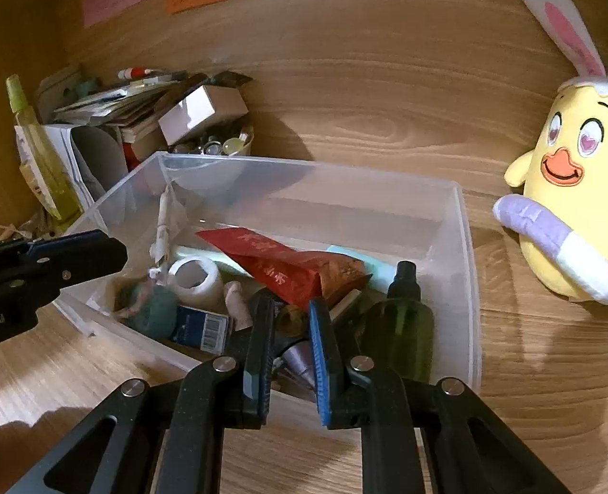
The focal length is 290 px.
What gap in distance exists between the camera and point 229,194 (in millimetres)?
249

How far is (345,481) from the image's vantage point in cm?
12.1

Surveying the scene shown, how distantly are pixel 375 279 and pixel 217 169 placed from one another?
0.152m

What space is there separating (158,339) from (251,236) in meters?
0.113

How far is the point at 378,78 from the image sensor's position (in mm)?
249

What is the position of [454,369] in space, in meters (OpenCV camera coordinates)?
(0.065, 0.053, 0.107)

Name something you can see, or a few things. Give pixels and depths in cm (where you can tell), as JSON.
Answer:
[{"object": "white tape roll", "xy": [197, 276], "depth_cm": 20.3}, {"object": "teal tape roll", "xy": [159, 308], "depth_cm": 16.7}, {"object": "clear plastic bin", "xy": [317, 170]}, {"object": "red packet", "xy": [283, 262], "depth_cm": 18.0}, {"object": "dark green spray bottle", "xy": [397, 327], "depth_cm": 16.3}]

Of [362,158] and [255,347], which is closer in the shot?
[255,347]

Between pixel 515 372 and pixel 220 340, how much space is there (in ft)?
0.652

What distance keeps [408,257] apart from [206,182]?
0.607 ft

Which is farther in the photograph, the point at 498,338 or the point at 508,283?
the point at 508,283

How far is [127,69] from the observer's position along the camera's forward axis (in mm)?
302

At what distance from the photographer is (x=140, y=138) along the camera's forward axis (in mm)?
266

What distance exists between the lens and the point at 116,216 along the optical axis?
20.5 cm

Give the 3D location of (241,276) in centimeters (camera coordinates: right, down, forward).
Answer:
(-4.5, 2.1, 20.9)

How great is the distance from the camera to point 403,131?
27.8cm

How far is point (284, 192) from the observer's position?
22.9 centimetres
